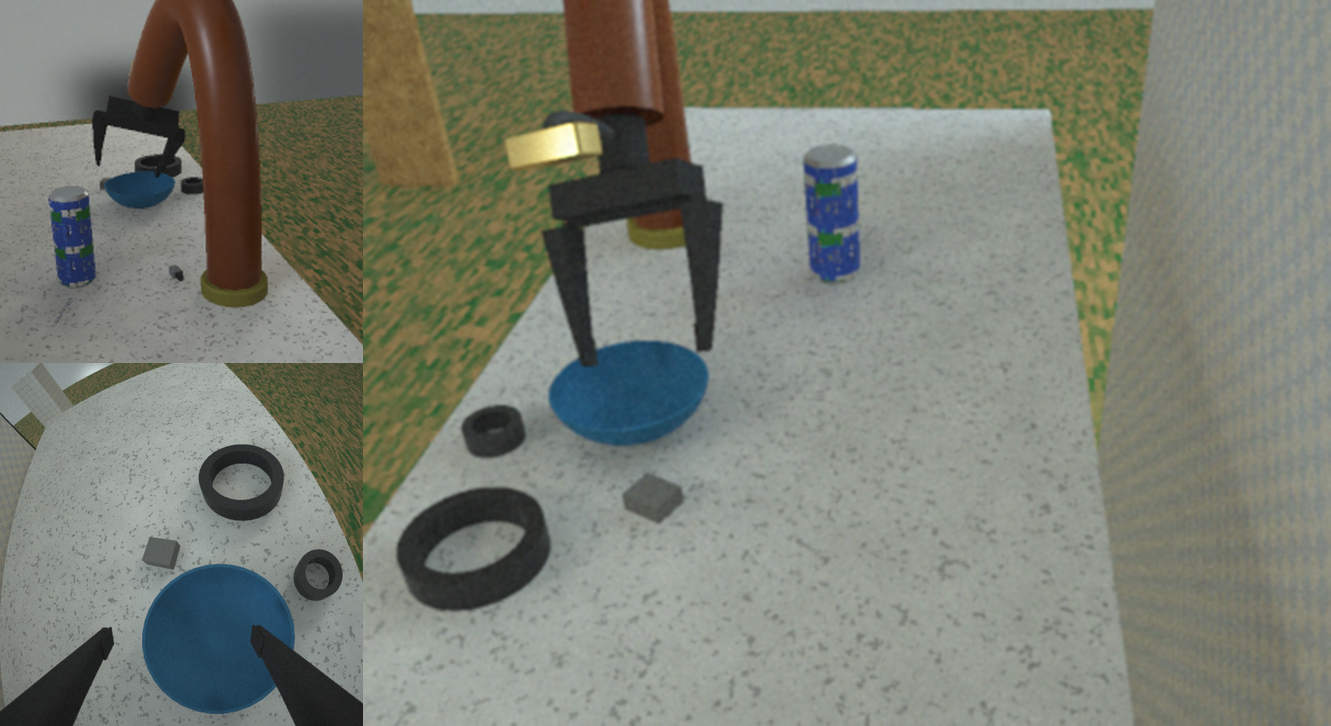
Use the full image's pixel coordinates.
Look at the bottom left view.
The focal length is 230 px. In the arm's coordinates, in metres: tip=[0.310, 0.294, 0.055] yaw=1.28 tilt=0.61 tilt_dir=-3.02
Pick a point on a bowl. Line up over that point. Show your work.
Bowl: at (213, 637)
Where the gripper would land, going straight down: (199, 637)
Gap right in the picture ~ 0.015 m
Gap up in the picture ~ -0.001 m
Picture right, in the arm's axes = (cos(yaw), sin(yaw)) = (cos(1.28), sin(1.28)) = (0.287, 0.958)
Picture up, in the arm's axes = (-sin(yaw), cos(yaw)) = (-0.958, 0.287)
Move = gap right * picture right + gap up * picture up = 0.015 * (0.287, 0.958) + (-0.001) * (-0.958, 0.287) = (0.005, 0.014) m
Goal = tip + move = (0.310, 0.294) + (0.005, 0.014) = (0.315, 0.308) m
Distance to move = sqrt(0.005**2 + 0.014**2) = 0.015 m
Lined up already (within 0.02 m)? 0.015 < 0.02, so yes
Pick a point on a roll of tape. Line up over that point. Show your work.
Roll of tape: at (247, 506)
Where the gripper would land, going straight down: (199, 637)
Gap right in the picture ~ 0.061 m
Gap up in the picture ~ 0.129 m
Picture right, in the arm's axes = (cos(yaw), sin(yaw)) = (cos(1.28), sin(1.28)) = (0.287, 0.958)
Picture up, in the arm's axes = (-sin(yaw), cos(yaw)) = (-0.958, 0.287)
Move = gap right * picture right + gap up * picture up = 0.061 * (0.287, 0.958) + 0.129 * (-0.958, 0.287) = (-0.106, 0.095) m
Goal = tip + move = (0.310, 0.294) + (-0.106, 0.095) = (0.204, 0.389) m
Distance to move = sqrt((-0.106)**2 + 0.095**2) = 0.142 m
Lined up already (within 0.02 m)? 0.142 >= 0.02, so no
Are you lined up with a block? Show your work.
Block: at (161, 552)
Where the gripper would land, going straight down: (199, 637)
Gap right in the picture ~ -0.036 m
Gap up in the picture ~ 0.090 m
Picture right, in the arm's axes = (cos(yaw), sin(yaw)) = (cos(1.28), sin(1.28)) = (0.287, 0.958)
Picture up, in the arm's axes = (-sin(yaw), cos(yaw)) = (-0.958, 0.287)
Move = gap right * picture right + gap up * picture up = -0.036 * (0.287, 0.958) + 0.090 * (-0.958, 0.287) = (-0.097, -0.009) m
Goal = tip + move = (0.310, 0.294) + (-0.097, -0.009) = (0.213, 0.285) m
Distance to move = sqrt((-0.097)**2 + (-0.009)**2) = 0.097 m
Lined up (within 0.02 m)? 0.097 >= 0.02, so no
